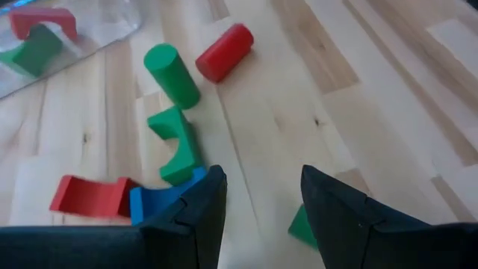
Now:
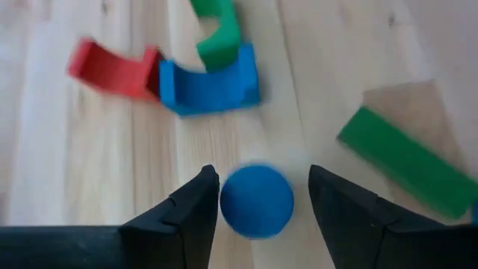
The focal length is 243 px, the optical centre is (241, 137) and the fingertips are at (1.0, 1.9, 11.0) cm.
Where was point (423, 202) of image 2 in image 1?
out of view
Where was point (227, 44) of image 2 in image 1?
[183, 167]
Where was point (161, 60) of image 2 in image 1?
[131, 187]
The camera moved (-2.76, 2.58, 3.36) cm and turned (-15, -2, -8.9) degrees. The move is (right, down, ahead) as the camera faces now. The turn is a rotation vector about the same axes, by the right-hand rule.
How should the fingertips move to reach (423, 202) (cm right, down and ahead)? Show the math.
In image 1: out of view, so can't triangulate
Depth by eye ≈ 13.3 cm
Right of the camera = (x - centre x) * depth / focal length = (423 - 241) * 13.3 / 243 = 10.0 cm
Down from the camera = (y - centre y) * depth / focal length = (202 - 137) * 13.3 / 243 = 3.6 cm
Offset = (right, down, depth) - fingertips = (10.0, 3.6, 13.3) - (1.0, 1.9, 11.0) = (9.0, 1.7, 2.3) cm
Between the fingers? no
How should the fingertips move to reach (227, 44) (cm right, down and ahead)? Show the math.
In image 1: (183, 167)
Lens distortion: small
Without the rotation = (183, 167) rotated by (15, 2, 8.9) degrees = (193, 95)
Parallax in y = 95 - 44 = 51 px
Pixels from centre = 95 - 137 = -42 px
Depth = (focal length * move down - pixels from centre * move ahead) / parallax = (243 * 2.58 - (-42) * 3.36) / 51 = (626.94 - (-141.12)) / 51 = 768.06 / 51 = 15.1 cm
Right of the camera = (x - centre x) * depth / focal length = (227 - 241) * 15.1 / 243 = -0.9 cm
Down from the camera = (y - centre y) * depth / focal length = (44 - 137) * 15.1 / 243 = -5.8 cm
Offset = (right, down, depth) - fingertips = (-0.9, -5.8, 15.1) - (1.0, 1.9, 11.0) = (-1.9, -7.7, 4.1) cm
Between the fingers? no
